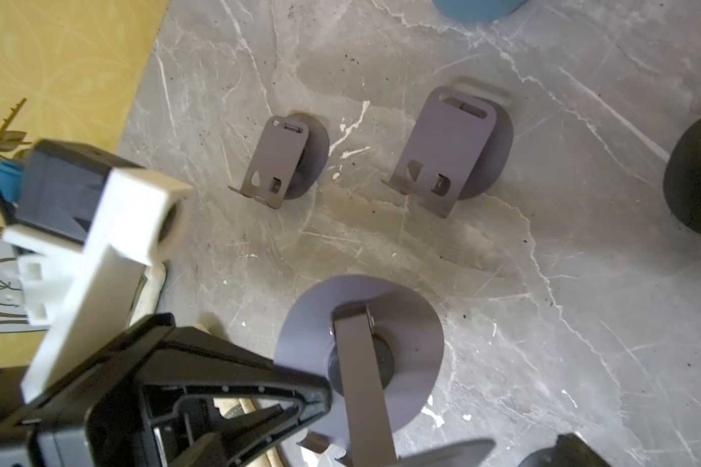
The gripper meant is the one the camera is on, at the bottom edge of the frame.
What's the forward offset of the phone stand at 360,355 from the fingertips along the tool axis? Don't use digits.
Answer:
Five centimetres
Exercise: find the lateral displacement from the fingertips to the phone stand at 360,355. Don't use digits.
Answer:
One centimetre to the left
